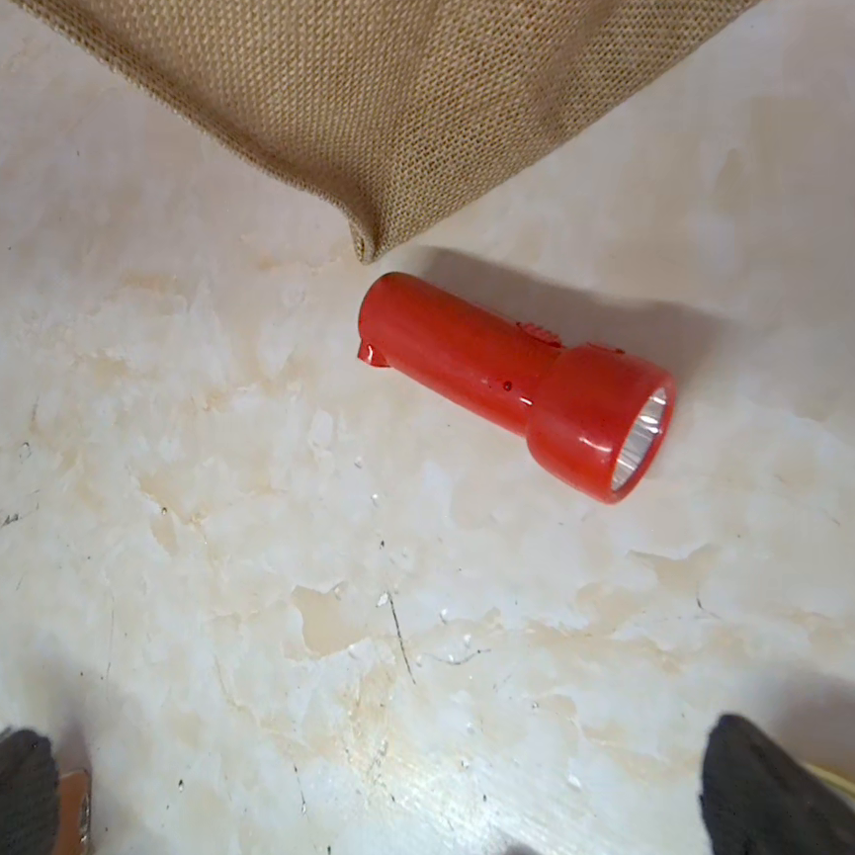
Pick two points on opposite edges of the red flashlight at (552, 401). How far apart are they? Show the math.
True span ≈ 12.1 cm
Edges: (359, 321), (658, 445)
Apparent span = √((658 − 359)² + (445 − 321)²) = 324 px
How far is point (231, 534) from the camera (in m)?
0.334
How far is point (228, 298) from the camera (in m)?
0.362
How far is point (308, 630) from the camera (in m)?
0.301
